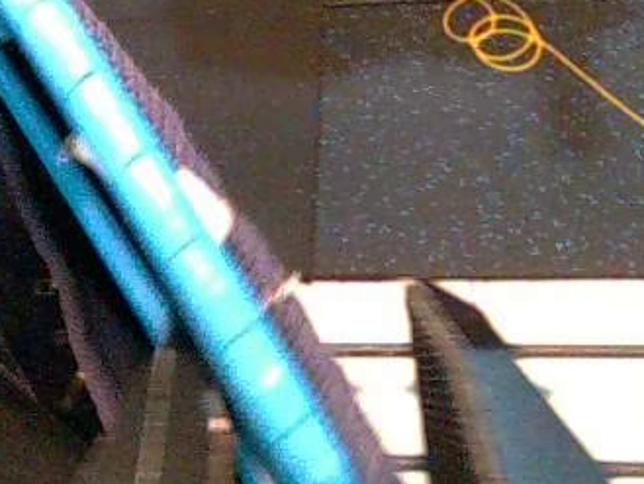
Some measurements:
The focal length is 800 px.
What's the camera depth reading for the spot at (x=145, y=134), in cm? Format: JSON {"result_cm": 9.8}
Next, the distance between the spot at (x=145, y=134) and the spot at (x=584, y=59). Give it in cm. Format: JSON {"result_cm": 104.1}
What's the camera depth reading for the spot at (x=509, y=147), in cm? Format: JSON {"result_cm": 98.1}
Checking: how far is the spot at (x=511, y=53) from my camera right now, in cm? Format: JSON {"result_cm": 106.7}
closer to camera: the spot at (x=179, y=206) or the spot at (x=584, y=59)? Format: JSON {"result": "spot at (x=179, y=206)"}
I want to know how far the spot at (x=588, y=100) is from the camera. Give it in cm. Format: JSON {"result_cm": 101.0}
